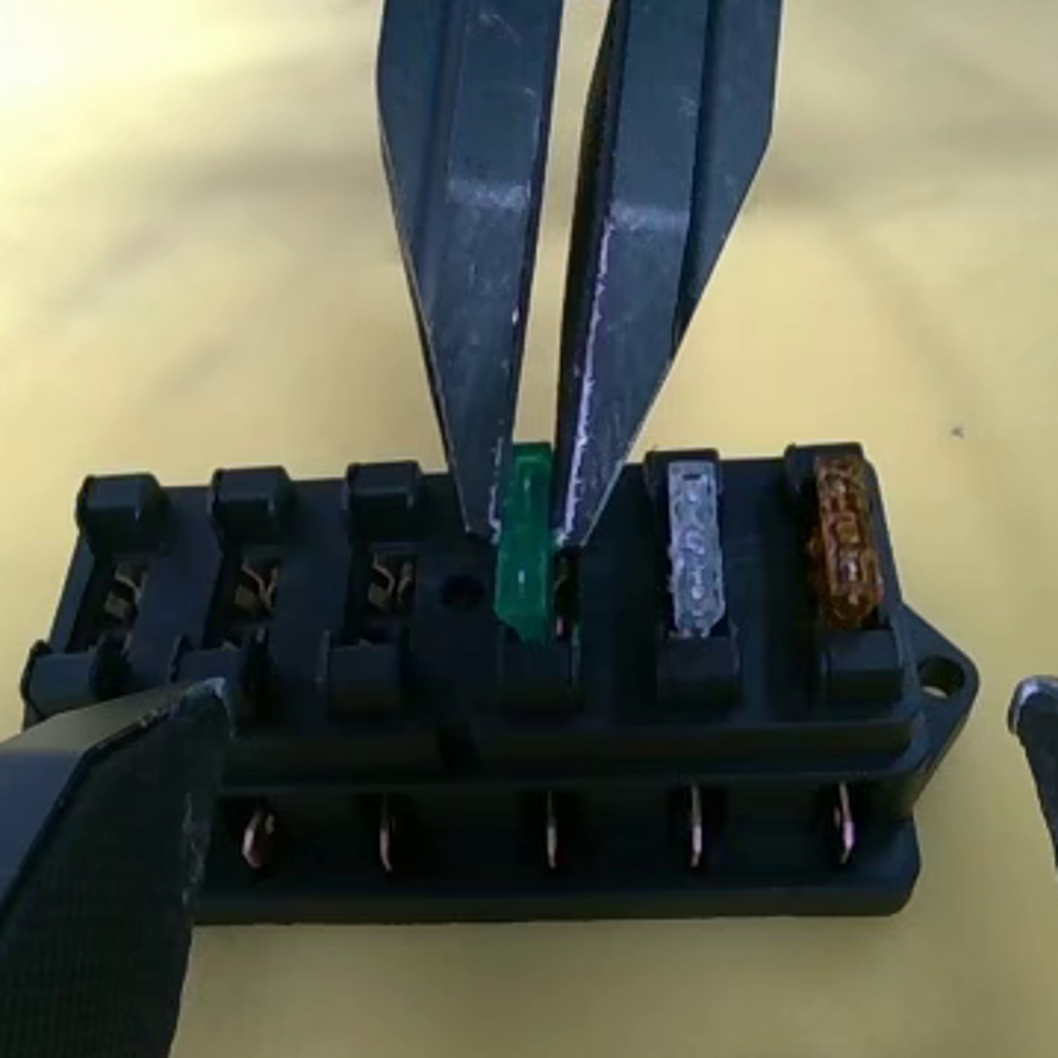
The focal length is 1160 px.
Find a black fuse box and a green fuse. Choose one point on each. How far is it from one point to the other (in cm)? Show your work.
Black fuse box: at (437, 767), depth ≈ 11.2 cm
Green fuse: at (523, 582), depth ≈ 10.6 cm
Offset across the image ≈ 1.9 cm
Depth offset = 11.2 - 10.6 = 0.6 cm
Distance = sqrt(offset across the image^2 + depth offset^2) = sqrt(1.9^2 + 0.6^2) = 2.0 cm
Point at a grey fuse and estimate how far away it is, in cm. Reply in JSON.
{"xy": [694, 487], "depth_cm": 11.2}
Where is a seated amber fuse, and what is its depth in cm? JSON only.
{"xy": [850, 584], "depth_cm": 10.8}
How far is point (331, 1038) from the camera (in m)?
0.122
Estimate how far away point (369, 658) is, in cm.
10.9
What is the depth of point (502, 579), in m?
0.107
